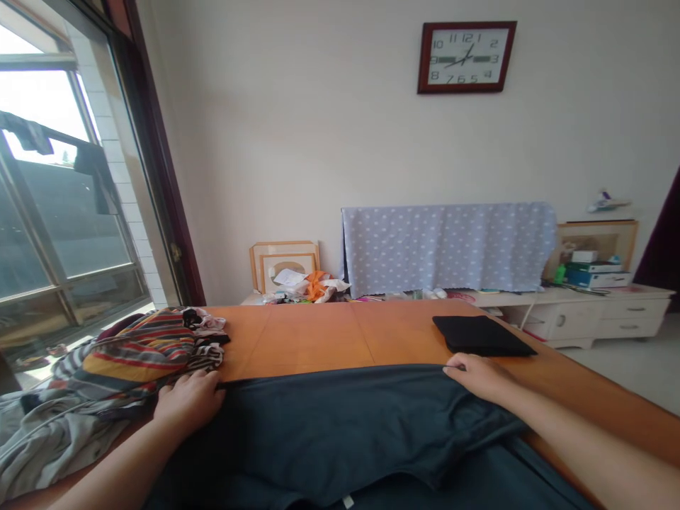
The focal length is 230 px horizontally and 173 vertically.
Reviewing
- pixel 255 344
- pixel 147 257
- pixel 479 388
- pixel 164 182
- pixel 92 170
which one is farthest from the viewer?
pixel 92 170

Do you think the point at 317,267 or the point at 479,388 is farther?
the point at 317,267

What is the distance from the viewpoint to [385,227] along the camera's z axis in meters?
1.395

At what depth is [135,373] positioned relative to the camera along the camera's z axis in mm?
376

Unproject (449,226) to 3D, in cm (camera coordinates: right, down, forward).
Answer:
(65.9, -22.6, 146.1)

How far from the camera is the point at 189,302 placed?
1.403 meters

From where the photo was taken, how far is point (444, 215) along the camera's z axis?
1437mm

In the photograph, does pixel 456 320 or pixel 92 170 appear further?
pixel 92 170

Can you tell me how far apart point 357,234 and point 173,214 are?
1.058 meters

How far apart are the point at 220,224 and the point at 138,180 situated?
543 millimetres

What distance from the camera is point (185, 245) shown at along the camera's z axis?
128.7 centimetres

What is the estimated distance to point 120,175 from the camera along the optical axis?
1.146m

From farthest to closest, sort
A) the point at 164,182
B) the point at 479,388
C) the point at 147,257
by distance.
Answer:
the point at 147,257 > the point at 164,182 > the point at 479,388

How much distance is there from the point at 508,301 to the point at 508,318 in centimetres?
42.8

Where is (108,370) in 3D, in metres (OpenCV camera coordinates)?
(-0.426, 0.283, 0.369)

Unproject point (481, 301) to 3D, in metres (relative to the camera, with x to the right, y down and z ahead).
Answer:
(0.902, 0.399, 1.537)

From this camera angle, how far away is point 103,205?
6.293ft

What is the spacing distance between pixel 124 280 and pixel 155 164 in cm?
129.1

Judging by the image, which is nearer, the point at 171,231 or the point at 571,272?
the point at 171,231

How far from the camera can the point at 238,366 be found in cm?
49.1

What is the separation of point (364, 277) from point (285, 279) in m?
0.535

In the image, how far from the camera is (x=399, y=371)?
1.591 feet

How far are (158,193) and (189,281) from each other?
2.294ft
